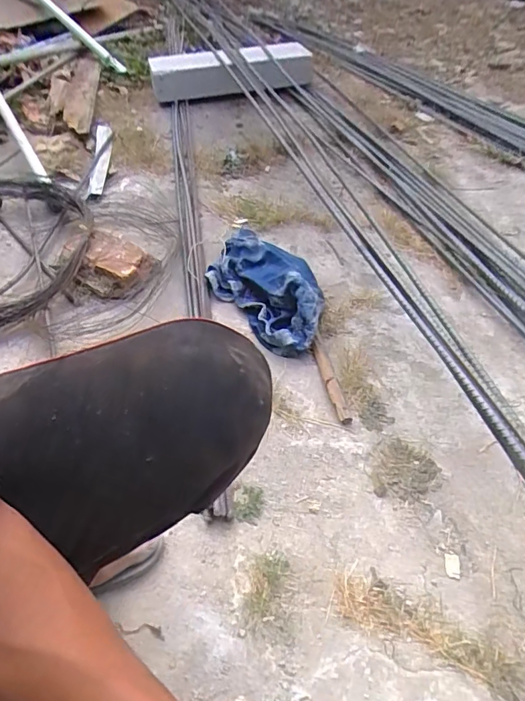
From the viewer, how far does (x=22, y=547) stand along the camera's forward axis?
29.1cm

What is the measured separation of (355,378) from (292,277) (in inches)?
8.63

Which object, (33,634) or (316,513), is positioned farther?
(316,513)

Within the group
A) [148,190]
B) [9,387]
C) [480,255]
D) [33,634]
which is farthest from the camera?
[148,190]

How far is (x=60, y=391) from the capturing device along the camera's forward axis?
0.333 m

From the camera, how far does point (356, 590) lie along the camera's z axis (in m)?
0.557

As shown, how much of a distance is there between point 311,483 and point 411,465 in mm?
147

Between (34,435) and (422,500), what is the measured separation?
1.683 feet

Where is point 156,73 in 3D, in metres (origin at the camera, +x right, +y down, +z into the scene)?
(-0.529, -1.381, 2.382)

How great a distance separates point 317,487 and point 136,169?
1.286m

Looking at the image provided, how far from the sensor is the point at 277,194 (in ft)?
4.351

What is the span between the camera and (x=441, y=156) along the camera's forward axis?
1426 mm

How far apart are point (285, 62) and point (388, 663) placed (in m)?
2.128

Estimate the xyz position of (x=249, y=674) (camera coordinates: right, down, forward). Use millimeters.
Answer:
(-14, 344, 507)

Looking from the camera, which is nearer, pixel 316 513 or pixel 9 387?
pixel 9 387

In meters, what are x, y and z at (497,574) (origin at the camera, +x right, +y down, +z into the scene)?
(0.281, 0.267, 0.571)

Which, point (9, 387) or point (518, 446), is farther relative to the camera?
point (518, 446)

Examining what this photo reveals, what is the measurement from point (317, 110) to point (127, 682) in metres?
2.043

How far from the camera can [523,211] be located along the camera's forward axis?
116.4cm

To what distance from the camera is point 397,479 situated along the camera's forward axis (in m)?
0.667

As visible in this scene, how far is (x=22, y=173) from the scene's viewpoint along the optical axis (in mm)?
1458

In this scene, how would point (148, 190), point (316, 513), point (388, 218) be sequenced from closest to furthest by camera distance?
point (316, 513)
point (388, 218)
point (148, 190)

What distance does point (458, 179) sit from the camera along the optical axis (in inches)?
51.45
